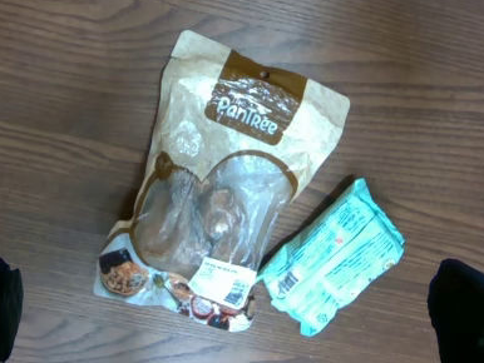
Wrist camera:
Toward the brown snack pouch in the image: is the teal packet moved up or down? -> up
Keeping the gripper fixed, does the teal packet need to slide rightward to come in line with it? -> No.
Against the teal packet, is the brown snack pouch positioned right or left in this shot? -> left
